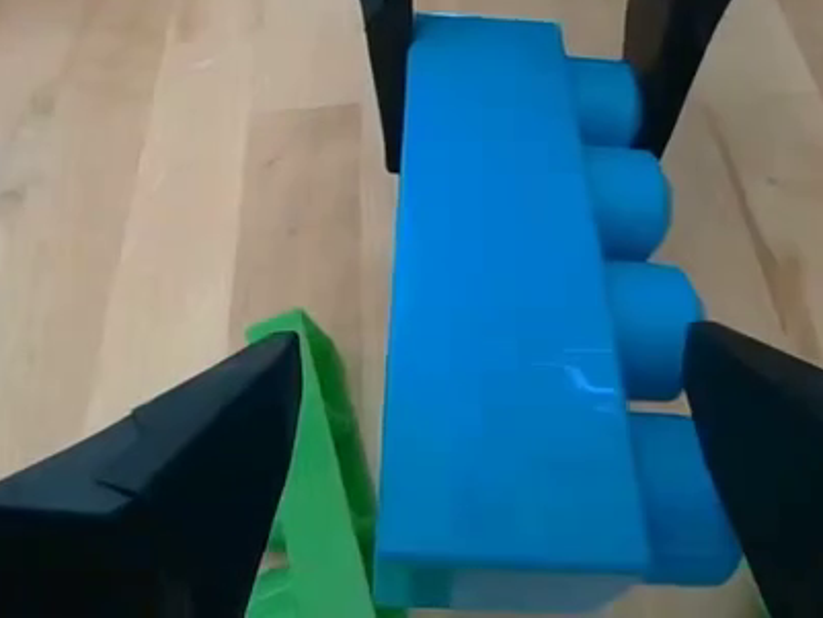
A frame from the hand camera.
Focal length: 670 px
1. A person stands in front of the camera, facing it. Which of their hands, right or left, is nearer to the long blue block located at x=542, y=514?
left
2. Which side of the image centre is crowded by the long blue block located at x=542, y=514, right or left?
right
